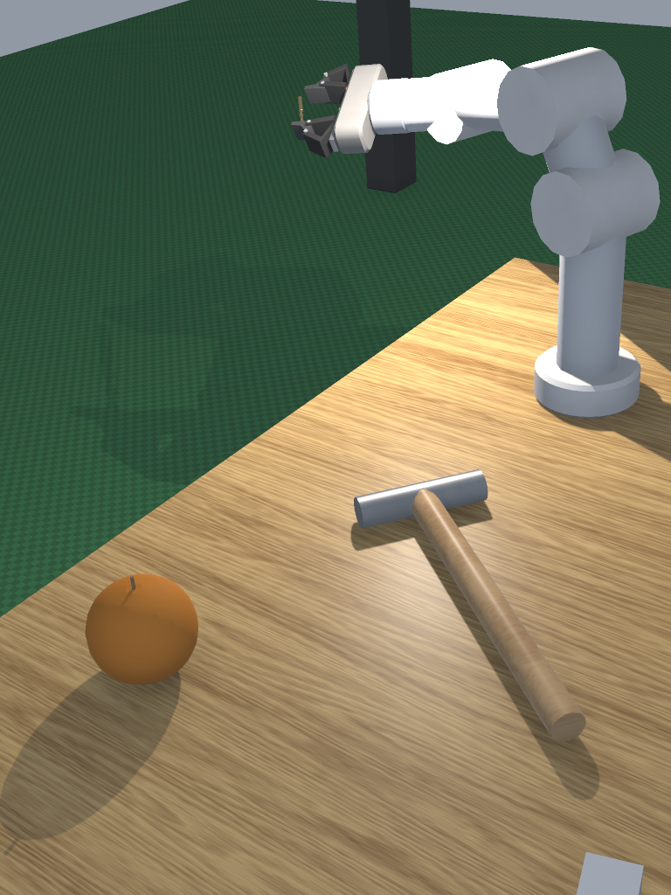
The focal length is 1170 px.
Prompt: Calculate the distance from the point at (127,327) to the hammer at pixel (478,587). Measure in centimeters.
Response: About 208.2 cm.

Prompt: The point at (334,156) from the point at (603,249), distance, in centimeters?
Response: About 289.8 cm.

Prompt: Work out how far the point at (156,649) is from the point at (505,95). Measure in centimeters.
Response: About 56.8 cm.

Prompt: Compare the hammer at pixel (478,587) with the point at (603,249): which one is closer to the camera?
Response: The hammer at pixel (478,587).

